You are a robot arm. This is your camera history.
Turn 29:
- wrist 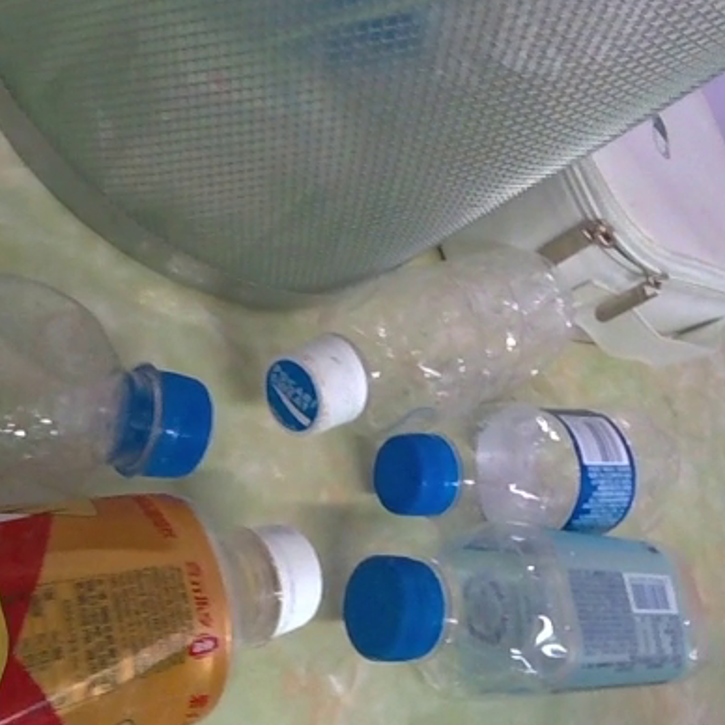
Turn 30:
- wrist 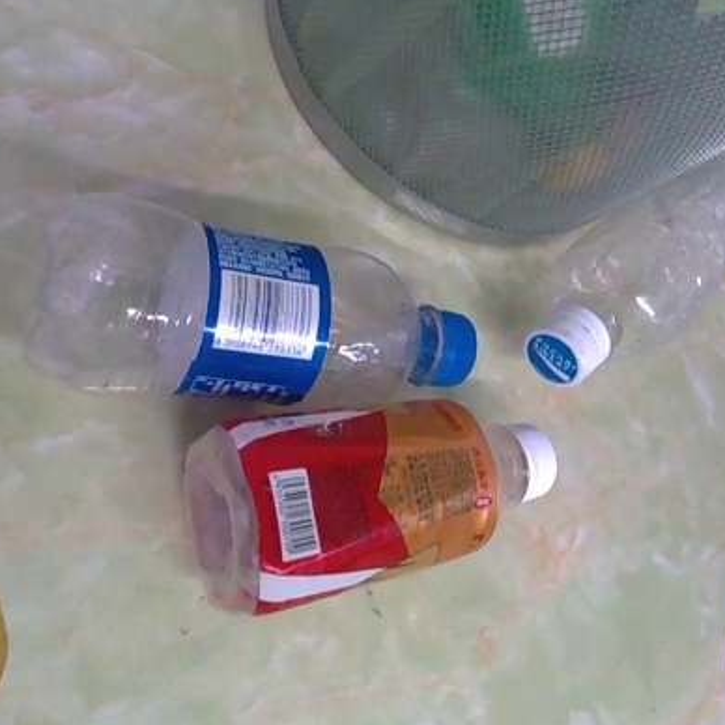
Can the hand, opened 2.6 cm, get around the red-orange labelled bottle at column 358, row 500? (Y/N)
N
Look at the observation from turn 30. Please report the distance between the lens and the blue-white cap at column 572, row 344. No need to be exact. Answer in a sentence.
The scene depth at the blue-white cap at column 572, row 344 is 30 cm.
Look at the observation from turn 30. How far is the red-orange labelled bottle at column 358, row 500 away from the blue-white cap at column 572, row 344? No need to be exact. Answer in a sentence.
The blue-white cap at column 572, row 344 lies at a distance from the red-orange labelled bottle at column 358, row 500 of about 13 cm.
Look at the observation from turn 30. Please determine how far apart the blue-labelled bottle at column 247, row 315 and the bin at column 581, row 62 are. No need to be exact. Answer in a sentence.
The blue-labelled bottle at column 247, row 315 and the bin at column 581, row 62 sit about 13 cm from each other.
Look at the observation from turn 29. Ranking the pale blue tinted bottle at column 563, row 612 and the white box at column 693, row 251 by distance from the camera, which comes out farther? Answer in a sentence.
Of the pair the pale blue tinted bottle at column 563, row 612 and the white box at column 693, row 251, the one farther out is the white box.
